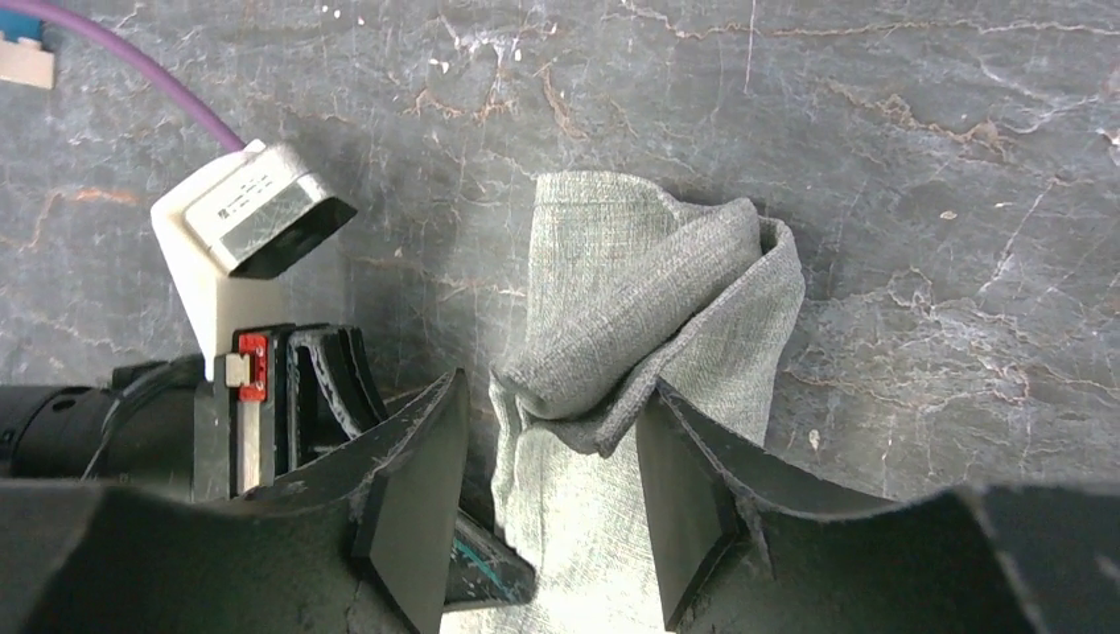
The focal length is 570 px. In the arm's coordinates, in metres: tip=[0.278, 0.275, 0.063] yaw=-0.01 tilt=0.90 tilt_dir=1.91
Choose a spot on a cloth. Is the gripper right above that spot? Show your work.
Cloth: at (666, 284)
Spot straight below the gripper: (551, 383)
Error right in the picture: about 0.027 m
Error up in the picture: about 0.026 m
Picture right, in the arm's axes = (cos(yaw), sin(yaw)) = (cos(-0.01), sin(-0.01)) = (1.000, -0.010)
Picture up, in the arm's axes = (-sin(yaw), cos(yaw)) = (0.010, 1.000)
Move = error right * picture right + error up * picture up = 0.027 * (1.000, -0.010) + 0.026 * (0.010, 1.000) = (0.027, 0.026) m
Goal = tip + move = (0.278, 0.275) + (0.027, 0.026) = (0.305, 0.301) m
Length of the move = sqrt(0.027^2 + 0.026^2) = 0.037 m
Lined up (within 0.02 m)? 0.037 >= 0.02, so no
